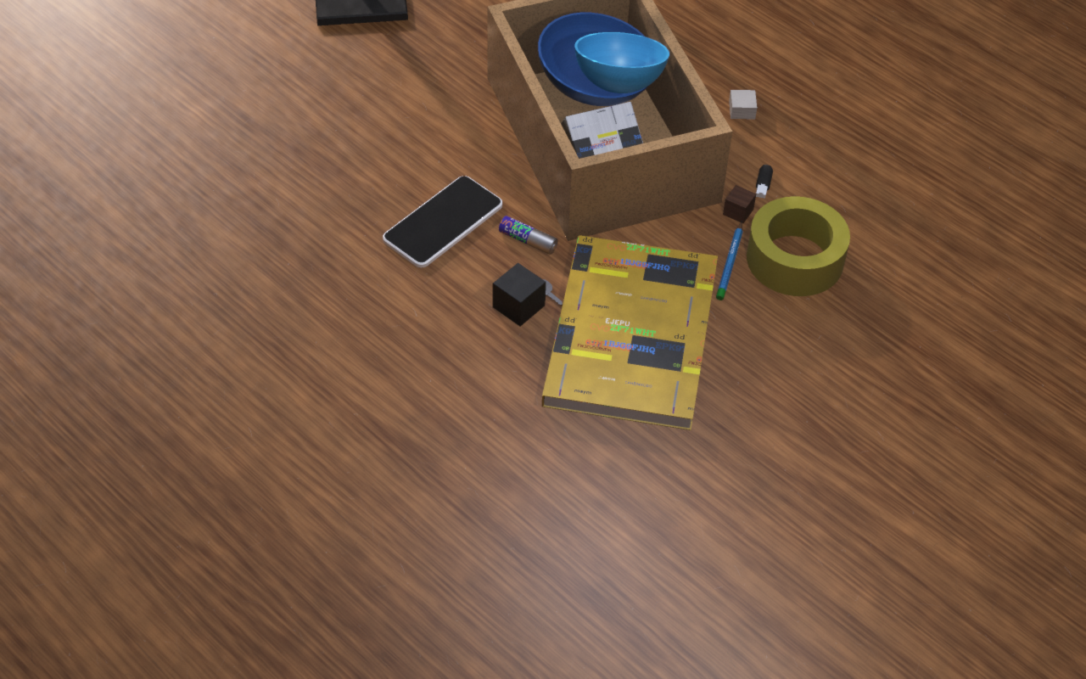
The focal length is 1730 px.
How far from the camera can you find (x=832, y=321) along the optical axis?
78.46 inches

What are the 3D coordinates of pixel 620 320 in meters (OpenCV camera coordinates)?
(0.088, -0.022, 1.958)

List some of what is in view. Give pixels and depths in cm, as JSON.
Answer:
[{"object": "plug", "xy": [764, 180], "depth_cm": 211.8}]

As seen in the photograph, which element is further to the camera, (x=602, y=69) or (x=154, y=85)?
(x=154, y=85)

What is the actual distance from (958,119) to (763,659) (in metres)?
0.84

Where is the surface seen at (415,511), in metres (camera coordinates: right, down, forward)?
(-0.134, 0.180, 1.813)

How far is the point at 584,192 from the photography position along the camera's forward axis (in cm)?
200.6

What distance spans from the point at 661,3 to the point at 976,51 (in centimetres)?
42.4

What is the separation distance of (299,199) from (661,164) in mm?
442

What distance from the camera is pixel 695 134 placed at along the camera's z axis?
2.01m

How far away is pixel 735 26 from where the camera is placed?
2316 millimetres

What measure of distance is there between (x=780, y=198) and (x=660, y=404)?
1.076 ft

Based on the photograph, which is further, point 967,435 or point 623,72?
point 623,72

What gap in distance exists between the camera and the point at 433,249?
2036 mm

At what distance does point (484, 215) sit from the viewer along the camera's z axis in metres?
2.07

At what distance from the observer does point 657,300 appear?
197.9 cm

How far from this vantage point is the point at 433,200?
208.6cm

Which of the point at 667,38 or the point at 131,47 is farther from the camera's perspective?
the point at 131,47
